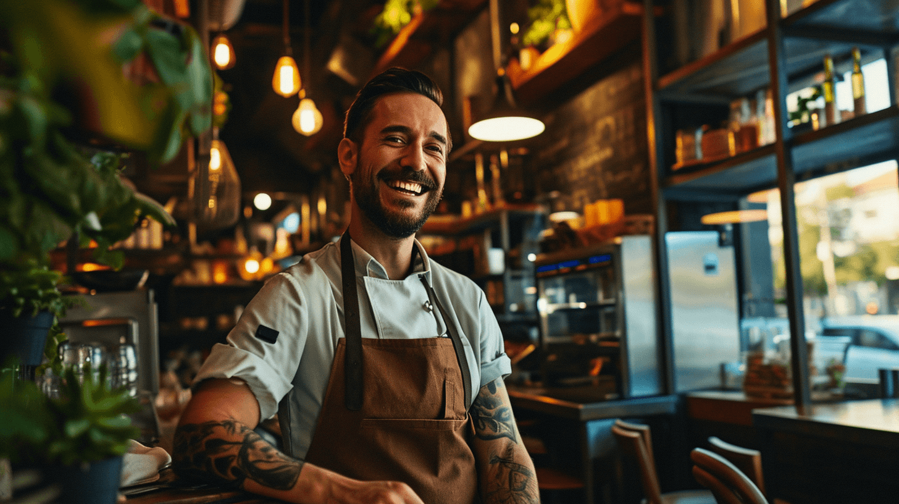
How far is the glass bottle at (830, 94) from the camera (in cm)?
272.3
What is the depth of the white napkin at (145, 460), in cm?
127.1
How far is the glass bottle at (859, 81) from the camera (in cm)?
264.6
